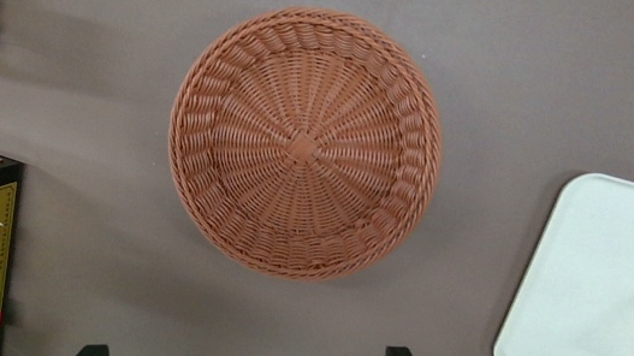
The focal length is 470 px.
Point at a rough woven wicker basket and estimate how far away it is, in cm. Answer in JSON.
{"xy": [304, 130], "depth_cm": 53.3}
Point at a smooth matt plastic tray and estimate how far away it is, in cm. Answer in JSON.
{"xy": [586, 314], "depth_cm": 55.5}
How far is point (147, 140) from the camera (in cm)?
57.7
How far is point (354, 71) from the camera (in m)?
0.512
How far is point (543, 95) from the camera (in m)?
0.504
